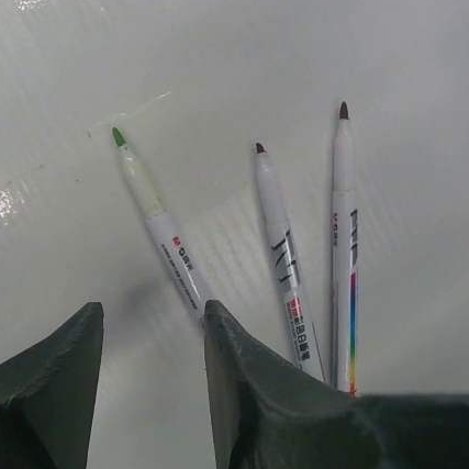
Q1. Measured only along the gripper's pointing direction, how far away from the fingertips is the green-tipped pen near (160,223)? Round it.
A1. 4 cm

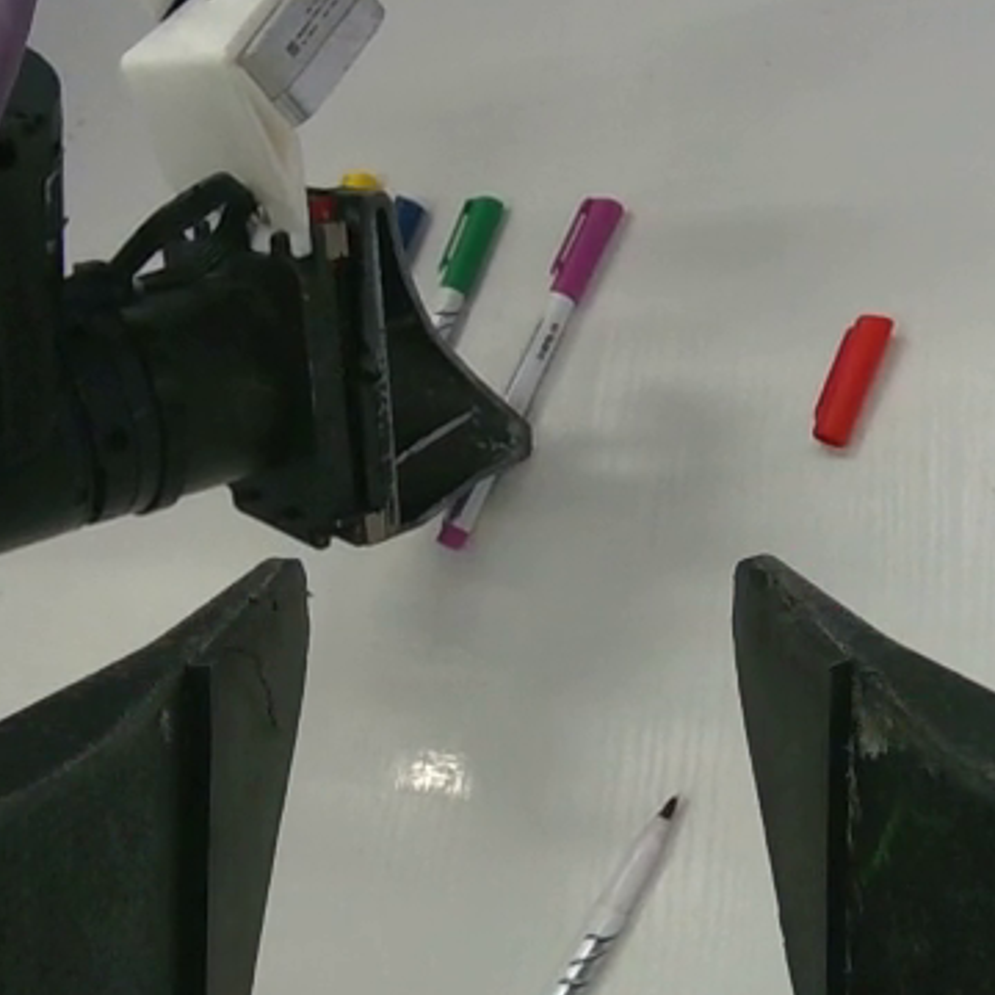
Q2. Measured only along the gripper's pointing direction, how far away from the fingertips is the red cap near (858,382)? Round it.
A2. 15 cm

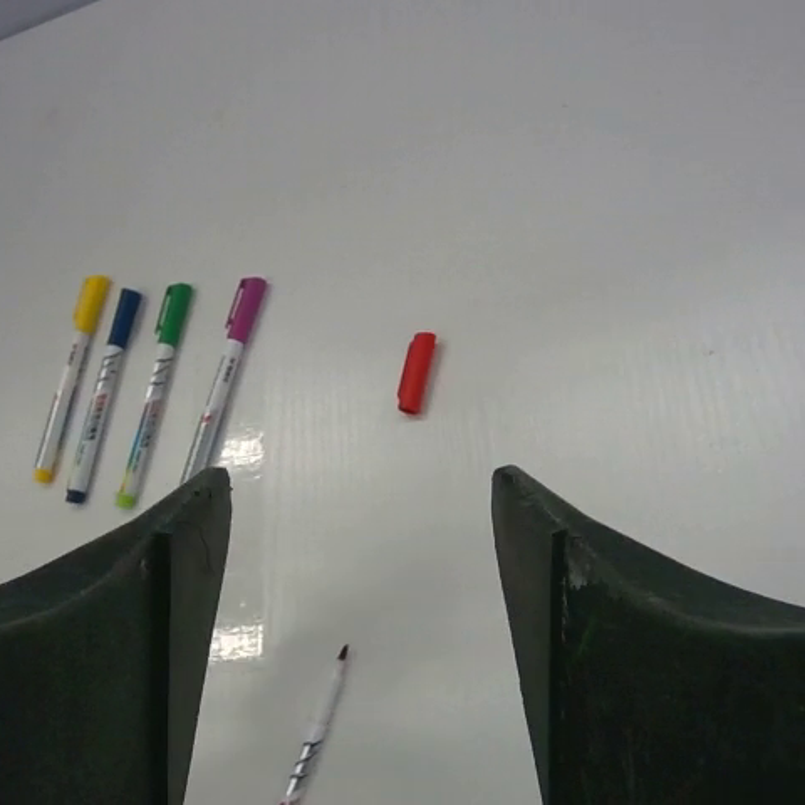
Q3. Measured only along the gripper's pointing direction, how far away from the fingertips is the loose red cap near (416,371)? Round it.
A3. 14 cm

